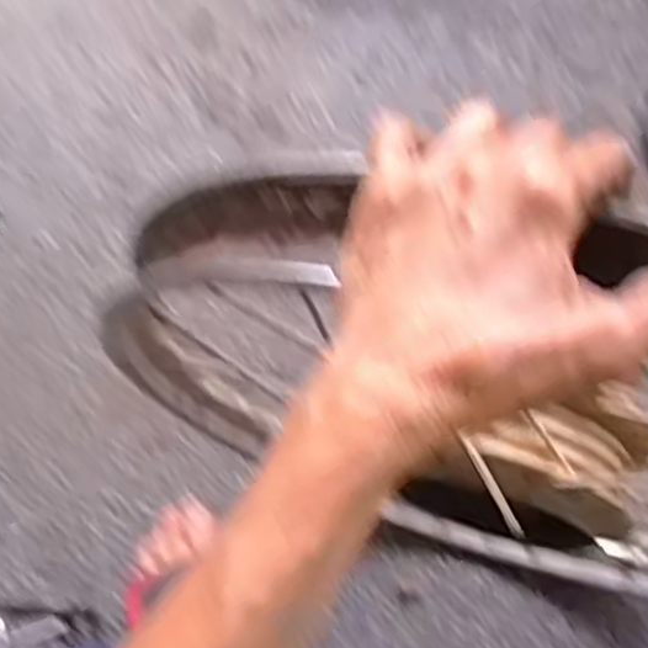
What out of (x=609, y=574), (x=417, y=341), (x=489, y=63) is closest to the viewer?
(x=417, y=341)

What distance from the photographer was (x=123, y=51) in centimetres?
93.2

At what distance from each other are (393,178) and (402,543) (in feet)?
1.572

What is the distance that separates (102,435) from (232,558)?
22.52 inches

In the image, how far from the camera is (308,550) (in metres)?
0.240

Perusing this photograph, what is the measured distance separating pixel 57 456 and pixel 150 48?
0.403 metres

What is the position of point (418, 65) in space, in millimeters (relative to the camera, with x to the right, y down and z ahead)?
(90, -236, 905)

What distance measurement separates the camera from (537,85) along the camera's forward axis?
88.7 centimetres

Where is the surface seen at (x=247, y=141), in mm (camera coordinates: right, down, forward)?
(-70, -164, 890)

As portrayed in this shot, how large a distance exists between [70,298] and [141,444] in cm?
14.9

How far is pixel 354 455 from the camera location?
24.5 cm

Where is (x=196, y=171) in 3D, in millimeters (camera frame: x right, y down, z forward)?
(-116, -135, 882)

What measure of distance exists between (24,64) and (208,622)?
804 millimetres

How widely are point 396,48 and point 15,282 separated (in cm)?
41.3

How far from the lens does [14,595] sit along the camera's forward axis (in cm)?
73.9

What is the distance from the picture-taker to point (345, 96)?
0.892 metres

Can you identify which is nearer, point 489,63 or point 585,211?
point 585,211

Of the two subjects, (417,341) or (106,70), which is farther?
(106,70)

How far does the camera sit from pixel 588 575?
2.246ft

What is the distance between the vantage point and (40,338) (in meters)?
0.818

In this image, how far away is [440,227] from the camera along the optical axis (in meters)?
0.279

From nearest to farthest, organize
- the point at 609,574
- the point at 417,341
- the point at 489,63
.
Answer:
1. the point at 417,341
2. the point at 609,574
3. the point at 489,63

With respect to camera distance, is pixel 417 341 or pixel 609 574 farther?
pixel 609 574
